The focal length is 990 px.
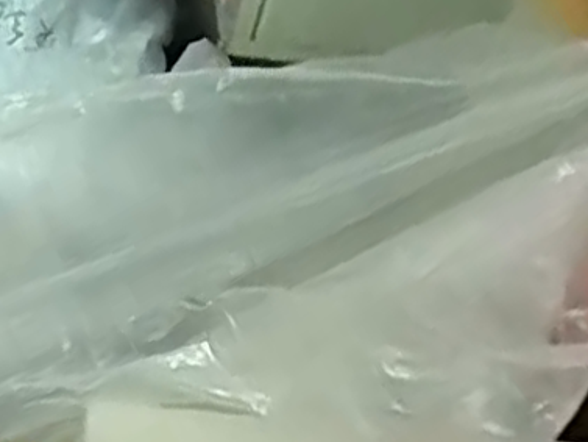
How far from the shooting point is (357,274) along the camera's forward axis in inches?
19.93

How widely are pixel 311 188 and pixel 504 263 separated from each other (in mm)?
113

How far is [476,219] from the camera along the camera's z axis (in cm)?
47.8

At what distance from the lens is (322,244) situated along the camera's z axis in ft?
1.72

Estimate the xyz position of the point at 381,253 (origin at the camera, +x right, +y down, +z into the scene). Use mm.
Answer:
(40, 16, 502)

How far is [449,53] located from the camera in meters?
0.51

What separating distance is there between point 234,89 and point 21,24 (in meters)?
0.74

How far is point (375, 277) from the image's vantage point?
0.50 meters

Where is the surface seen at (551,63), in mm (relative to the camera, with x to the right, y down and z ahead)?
(111, -70, 482)

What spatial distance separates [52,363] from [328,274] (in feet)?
0.48

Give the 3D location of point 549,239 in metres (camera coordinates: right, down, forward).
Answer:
(0.104, 0.008, 0.456)

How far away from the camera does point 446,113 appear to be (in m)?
0.50

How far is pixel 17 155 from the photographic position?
0.66 metres

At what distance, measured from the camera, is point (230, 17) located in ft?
3.41

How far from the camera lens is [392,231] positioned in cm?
50.5
